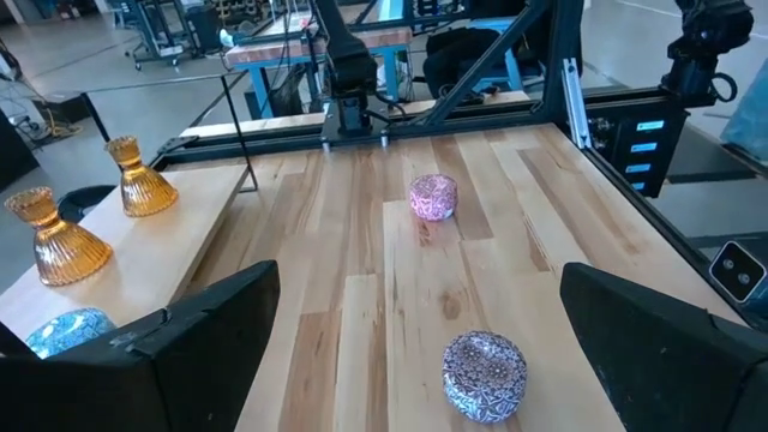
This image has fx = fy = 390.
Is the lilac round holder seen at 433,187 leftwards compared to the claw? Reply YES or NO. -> NO.
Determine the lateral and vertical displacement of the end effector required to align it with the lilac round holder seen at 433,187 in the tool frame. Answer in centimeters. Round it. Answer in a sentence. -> The in-plane displacement from the gripper axis to the lilac round holder seen at 433,187 amounts to 5 centimeters right and 8 centimeters down.
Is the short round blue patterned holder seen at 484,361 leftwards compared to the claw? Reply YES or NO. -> NO.
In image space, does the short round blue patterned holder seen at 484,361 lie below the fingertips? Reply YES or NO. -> YES.
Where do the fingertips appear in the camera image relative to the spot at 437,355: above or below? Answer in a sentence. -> The fingertips appear above the spot at 437,355 in the camera image.
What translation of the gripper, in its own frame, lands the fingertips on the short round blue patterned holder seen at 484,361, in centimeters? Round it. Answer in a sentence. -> The fingertips will meet the short round blue patterned holder seen at 484,361 after a gripper-frame move of 6 centimeters right, 14 centimeters down and 14 centimeters forward.
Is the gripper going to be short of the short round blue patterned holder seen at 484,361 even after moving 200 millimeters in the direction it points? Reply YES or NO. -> NO.
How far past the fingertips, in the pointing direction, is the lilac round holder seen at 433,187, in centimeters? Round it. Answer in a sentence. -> The along-axis distance from the fingertips to the lilac round holder seen at 433,187 works out to 39 centimeters.
